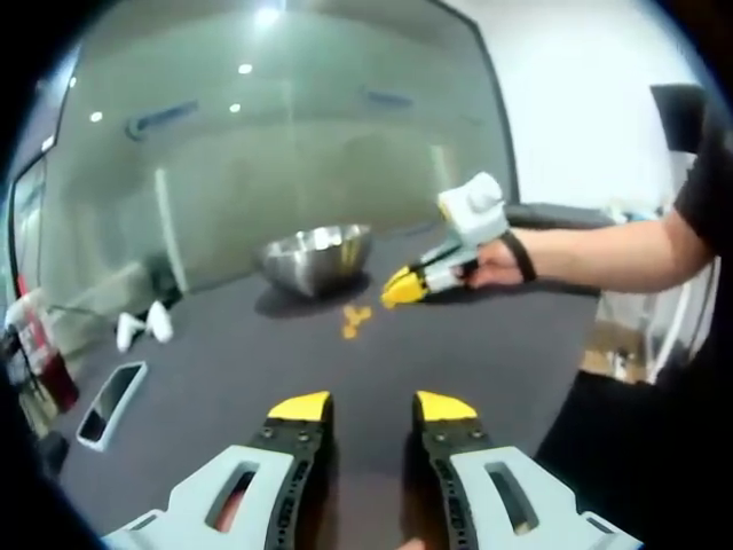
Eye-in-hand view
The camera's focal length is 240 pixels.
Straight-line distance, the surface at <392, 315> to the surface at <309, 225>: 521 millimetres.
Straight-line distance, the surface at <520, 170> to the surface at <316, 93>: 1143 millimetres.
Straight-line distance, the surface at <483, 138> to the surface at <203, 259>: 1322 millimetres.
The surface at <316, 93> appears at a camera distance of 592 millimetres.
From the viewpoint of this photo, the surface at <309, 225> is 717 millimetres away.
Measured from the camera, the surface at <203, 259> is 570 millimetres away.
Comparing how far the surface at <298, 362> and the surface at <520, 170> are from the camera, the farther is the surface at <520, 170>.
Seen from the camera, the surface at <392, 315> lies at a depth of 292 millimetres.
